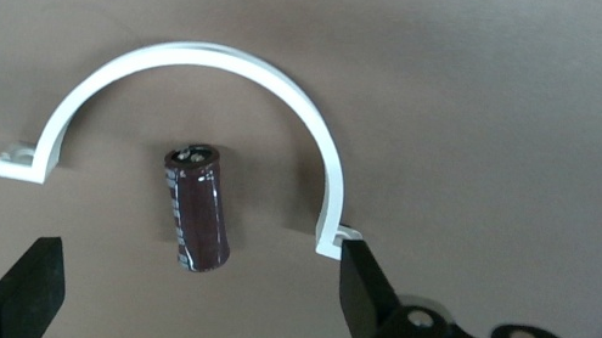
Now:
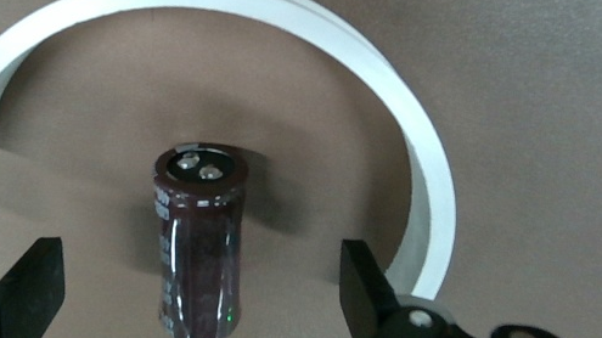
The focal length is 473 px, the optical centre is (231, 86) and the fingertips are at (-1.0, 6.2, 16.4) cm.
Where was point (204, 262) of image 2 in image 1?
[201, 212]
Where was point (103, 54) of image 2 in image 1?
[126, 99]
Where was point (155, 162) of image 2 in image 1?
[164, 157]
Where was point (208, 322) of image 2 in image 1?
[208, 253]
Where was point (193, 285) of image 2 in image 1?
[196, 228]
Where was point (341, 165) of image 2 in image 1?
[278, 150]
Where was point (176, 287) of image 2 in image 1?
[186, 231]
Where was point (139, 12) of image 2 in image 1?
[143, 71]
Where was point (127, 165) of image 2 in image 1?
[146, 167]
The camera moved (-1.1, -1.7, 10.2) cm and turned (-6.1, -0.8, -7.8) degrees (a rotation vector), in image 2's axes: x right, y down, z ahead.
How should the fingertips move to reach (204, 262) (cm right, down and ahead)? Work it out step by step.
In image 1: (201, 212)
Lens distortion: small
With the camera's turn undone = (201, 212) rotated by (6.1, 0.8, 7.8) degrees = (195, 155)
Disparity in y = 155 - 262 = -107 px
Pixels from centre = 155 - 86 = 69 px
Depth = (focal length * move down - pixels from centre * move ahead) / disparity = (473 * (-1.7) - 69 * 10.2) / (-107) = (-804.1 - 703.8) / (-107) = -1507.9 / (-107) = 14.1 cm
Right of the camera = (x - centre x) * depth / focal length = (204 - 231) * 14.1 / 473 = -0.8 cm
Down from the camera = (y - centre y) * depth / focal length = (262 - 86) * 14.1 / 473 = 5.2 cm
Offset = (right, down, depth) - fingertips = (-0.8, 5.2, 14.1) - (-1.0, 6.2, 16.4) = (0.2, -1.0, -2.3) cm
Would the fingertips close on that exact spot? maybe
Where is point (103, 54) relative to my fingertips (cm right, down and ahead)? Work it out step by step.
In image 1: (126, 99)
Lens distortion: small
With the camera's turn undone = (126, 99) rotated by (6.1, 0.8, 7.8) degrees = (135, 35)
Disparity in x = 135 - 103 = 32 px
Pixels from centre = 135 - 231 = -96 px
Depth = (focal length * move right - pixels from centre * move ahead) / disparity = (473 * (-1.1) - (-96) * 10.2) / 32 = (-520.3 - (-979.2)) / 32 = 458.9 / 32 = 14.3 cm
Right of the camera = (x - centre x) * depth / focal length = (103 - 231) * 14.3 / 473 = -3.9 cm
Down from the camera = (y - centre y) * depth / focal length = (54 - 86) * 14.3 / 473 = -1.0 cm
Offset = (right, down, depth) - fingertips = (-3.9, -1.0, 14.3) - (-1.0, 6.2, 16.4) = (-2.9, -7.2, -2.1) cm
Would the fingertips close on that exact spot? no
